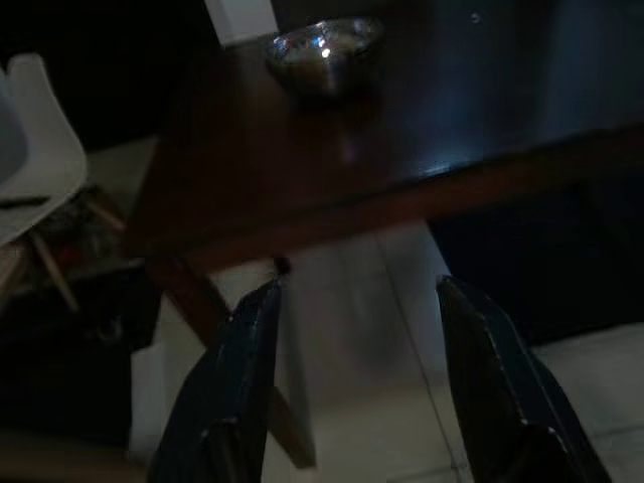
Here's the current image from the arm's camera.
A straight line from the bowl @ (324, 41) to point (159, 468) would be 573 millimetres long.
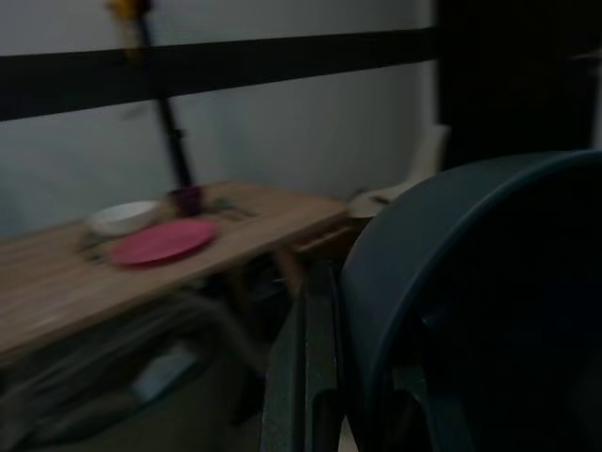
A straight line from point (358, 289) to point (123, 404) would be 910 millimetres long.
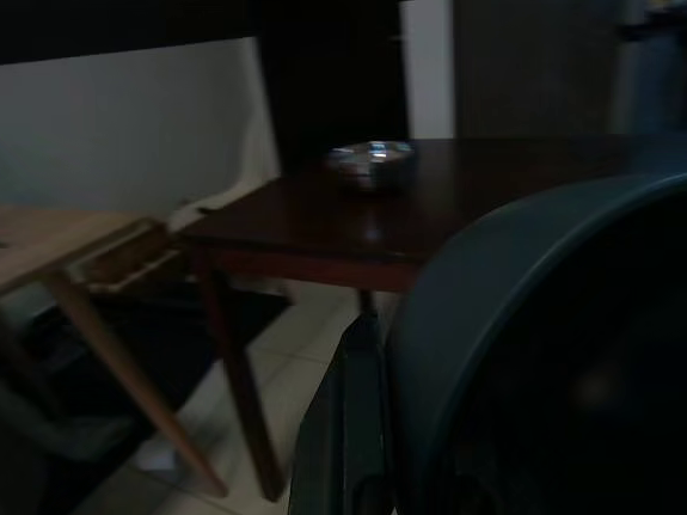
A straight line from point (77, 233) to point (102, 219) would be 55 millimetres long.
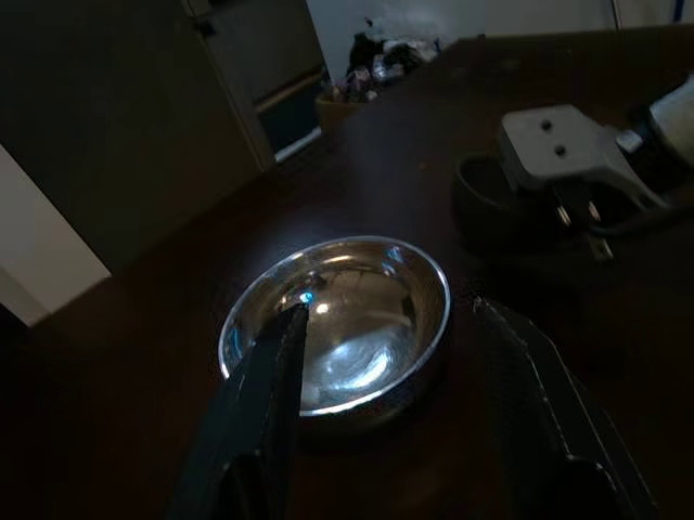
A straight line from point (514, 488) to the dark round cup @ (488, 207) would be 247 millimetres long.
